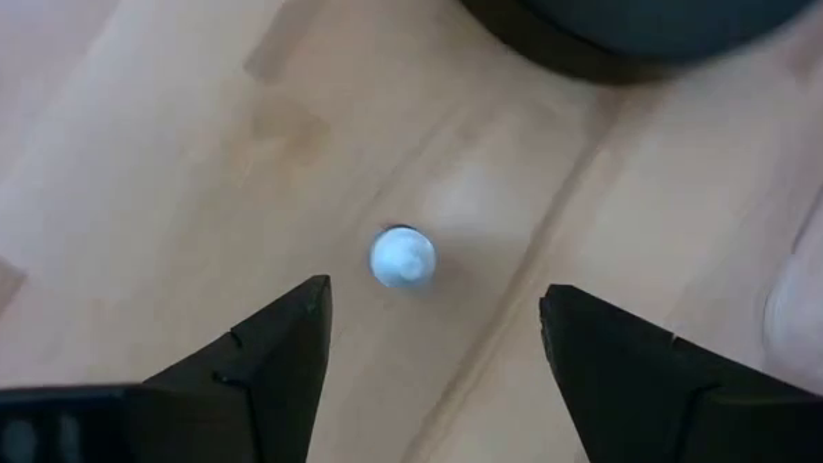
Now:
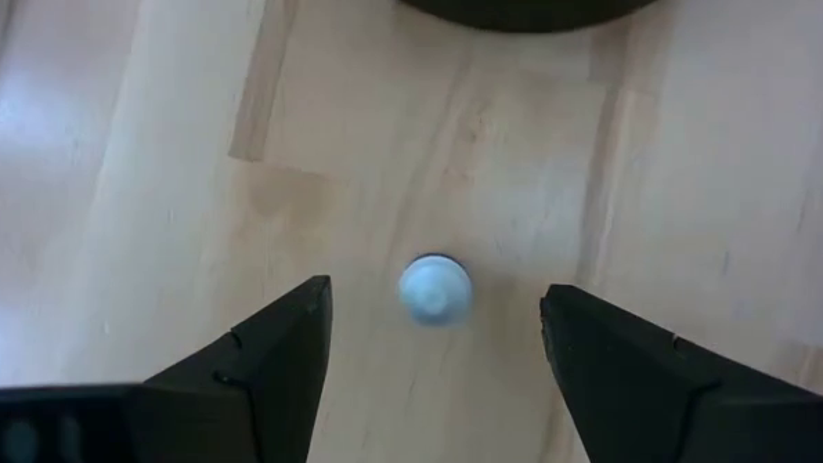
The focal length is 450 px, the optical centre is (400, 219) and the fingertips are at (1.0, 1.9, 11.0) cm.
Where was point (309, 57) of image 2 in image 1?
[347, 12]
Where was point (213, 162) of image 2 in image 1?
[226, 69]
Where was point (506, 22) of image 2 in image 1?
[535, 53]
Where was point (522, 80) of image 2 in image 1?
[527, 106]
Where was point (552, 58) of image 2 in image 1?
[558, 97]
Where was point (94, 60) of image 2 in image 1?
out of view
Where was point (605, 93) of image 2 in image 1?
[587, 140]
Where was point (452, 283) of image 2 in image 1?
[426, 256]
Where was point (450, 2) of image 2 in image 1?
[497, 17]
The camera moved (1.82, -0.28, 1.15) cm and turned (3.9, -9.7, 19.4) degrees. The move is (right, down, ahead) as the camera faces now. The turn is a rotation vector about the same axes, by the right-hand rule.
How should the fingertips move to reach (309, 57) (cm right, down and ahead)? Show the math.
Same point in image 1: (347, 12)
Lens distortion: small
Without the rotation = (347, 12) rotated by (-3.9, 9.7, -19.4) degrees = (365, 66)
Disparity in x = 365 - 309 = 56 px
Pixels from centre = 365 - 400 = -35 px
Depth = (focal length × move right - pixels from centre × move ahead) / disparity = (450 × 1.82 - (-35) × 1.15) / 56 = (819 - (-40.25)) / 56 = 859.25 / 56 = 15.3 cm
Right of the camera = (x - centre x) × depth / focal length = (309 - 400) × 15.3 / 450 = -3.1 cm
Down from the camera = (y - centre y) × depth / focal length = (57 - 219) × 15.3 / 450 = -5.5 cm
From the fingertips = (right, down, depth) - fingertips = (-3.1, -5.5, 15.3) - (1.0, 1.9, 11.0) = (-4.1, -7.4, 4.3) cm
Between the fingers? no
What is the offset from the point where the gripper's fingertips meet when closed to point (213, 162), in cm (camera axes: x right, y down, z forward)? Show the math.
Same point in image 1: (226, 69)
Lens distortion: small
Without the rotation = (226, 69) rotated by (-3.9, 9.7, -19.4) degrees = (278, 158)
Disparity in x = 278 - 213 = 65 px
Pixels from centre = 278 - 400 = -122 px
Depth = (focal length × move right - pixels from centre × move ahead) / disparity = (450 × 1.82 - (-122) × 1.15) / 65 = (819 - (-140.3)) / 65 = 959.3 / 65 = 14.8 cm
Right of the camera = (x - centre x) × depth / focal length = (213 - 400) × 14.8 / 450 = -6.2 cm
Down from the camera = (y - centre y) × depth / focal length = (162 - 219) × 14.8 / 450 = -1.9 cm
From the fingertips = (right, down, depth) - fingertips = (-6.2, -1.9, 14.8) - (1.0, 1.9, 11.0) = (-7.2, -3.8, 3.8) cm
Between the fingers? no
